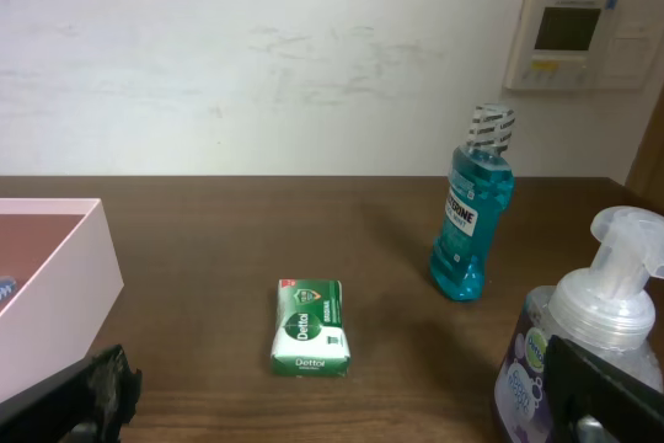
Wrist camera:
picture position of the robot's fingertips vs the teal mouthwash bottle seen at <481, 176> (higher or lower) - lower
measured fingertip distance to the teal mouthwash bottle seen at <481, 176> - 28 cm
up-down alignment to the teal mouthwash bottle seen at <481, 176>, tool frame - down: 3 cm
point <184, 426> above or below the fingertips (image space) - below
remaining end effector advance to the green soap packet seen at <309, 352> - 15 cm
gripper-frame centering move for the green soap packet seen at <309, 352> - left: 1 cm and down: 13 cm
